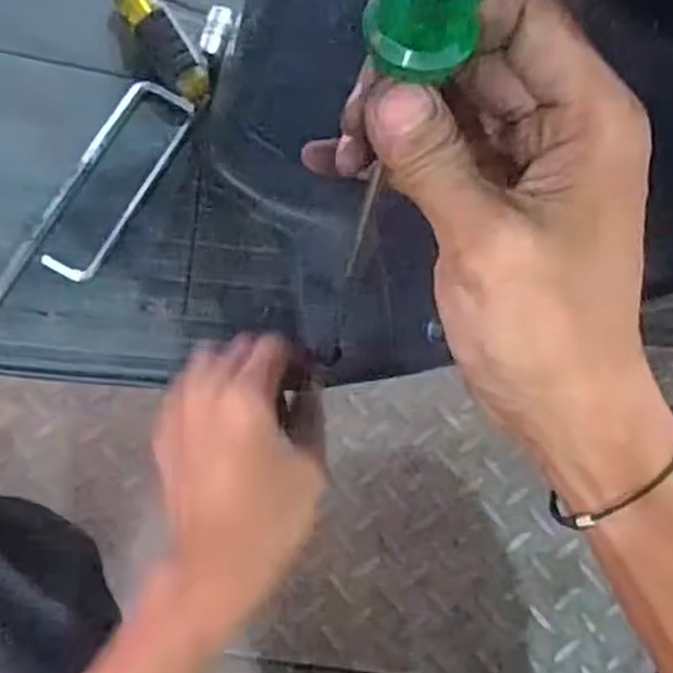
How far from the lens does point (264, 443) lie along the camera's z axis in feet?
1.306

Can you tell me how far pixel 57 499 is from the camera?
0.736 meters

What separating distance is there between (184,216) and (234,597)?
0.813ft

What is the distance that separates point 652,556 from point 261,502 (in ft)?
0.632

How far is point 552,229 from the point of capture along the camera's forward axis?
23.4 centimetres

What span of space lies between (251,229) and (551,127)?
0.311m

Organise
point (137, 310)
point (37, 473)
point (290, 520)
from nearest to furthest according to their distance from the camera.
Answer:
point (290, 520) → point (137, 310) → point (37, 473)

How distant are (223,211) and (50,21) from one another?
182mm

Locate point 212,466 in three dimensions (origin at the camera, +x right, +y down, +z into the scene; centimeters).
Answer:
(-6.0, 6.3, 39.0)

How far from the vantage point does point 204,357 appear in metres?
0.435

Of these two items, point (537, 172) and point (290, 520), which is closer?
point (537, 172)

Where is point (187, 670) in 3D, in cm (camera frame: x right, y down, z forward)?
(-6.7, 14.9, 36.0)

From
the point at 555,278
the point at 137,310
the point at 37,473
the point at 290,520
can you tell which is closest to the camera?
the point at 555,278

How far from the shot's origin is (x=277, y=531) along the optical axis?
393mm

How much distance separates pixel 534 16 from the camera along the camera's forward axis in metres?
0.228

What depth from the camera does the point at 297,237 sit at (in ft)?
1.728

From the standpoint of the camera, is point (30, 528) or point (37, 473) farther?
point (37, 473)

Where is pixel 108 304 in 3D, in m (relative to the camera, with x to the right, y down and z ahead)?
(-0.141, -0.019, 0.489)

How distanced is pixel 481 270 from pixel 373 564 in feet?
1.796

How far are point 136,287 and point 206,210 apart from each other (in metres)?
0.070

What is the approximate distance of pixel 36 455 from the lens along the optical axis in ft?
2.445

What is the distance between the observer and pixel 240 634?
2.253 ft

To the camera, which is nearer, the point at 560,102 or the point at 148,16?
the point at 560,102
